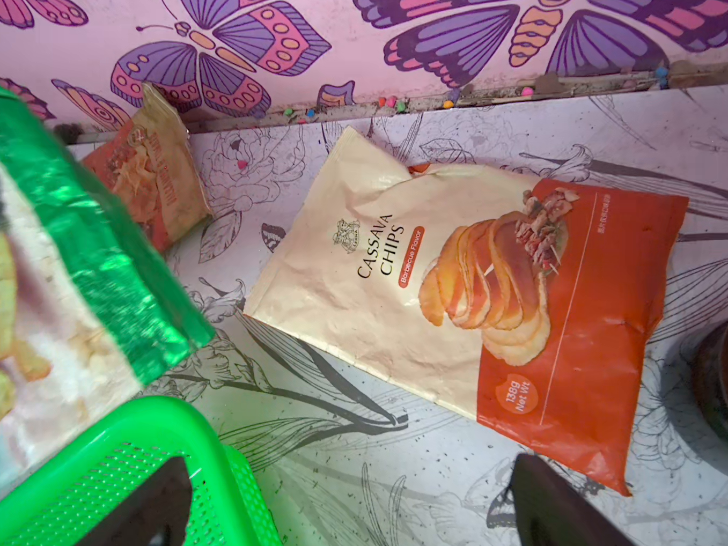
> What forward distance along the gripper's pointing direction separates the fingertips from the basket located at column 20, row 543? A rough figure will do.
About 9 centimeters.
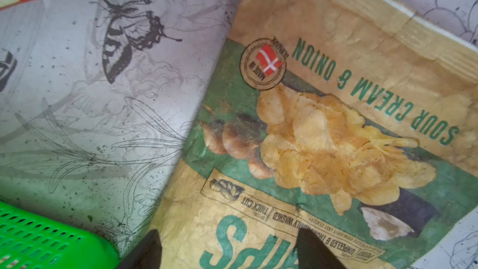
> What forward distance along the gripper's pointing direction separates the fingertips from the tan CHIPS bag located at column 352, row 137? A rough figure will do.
About 6 centimeters.
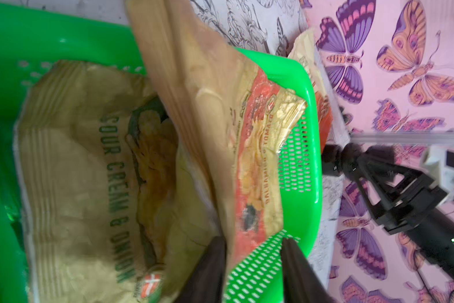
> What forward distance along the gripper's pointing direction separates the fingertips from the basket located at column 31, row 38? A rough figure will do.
About 3 centimeters.
